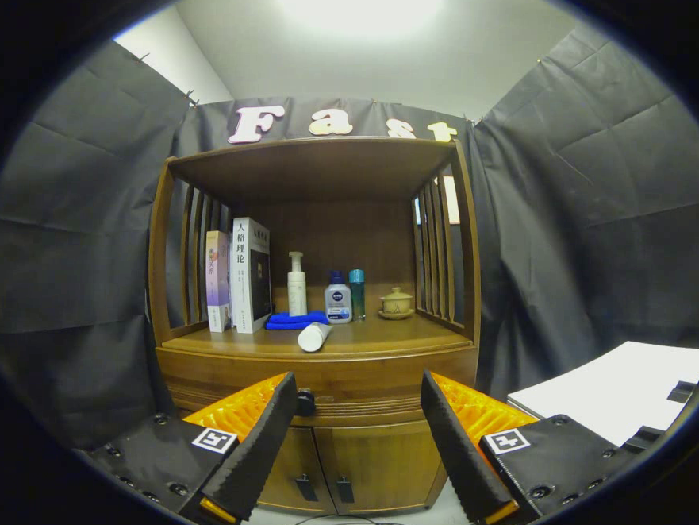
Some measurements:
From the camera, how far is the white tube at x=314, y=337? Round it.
Depth: 36 centimetres.
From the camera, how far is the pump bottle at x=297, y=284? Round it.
Depth: 60 centimetres.
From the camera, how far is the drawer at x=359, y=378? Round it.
Depth: 34 centimetres.
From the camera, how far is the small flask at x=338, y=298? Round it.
Depth: 59 centimetres.
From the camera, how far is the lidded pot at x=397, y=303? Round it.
Depth: 59 centimetres.
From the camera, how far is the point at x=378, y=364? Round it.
Depth: 34 centimetres.
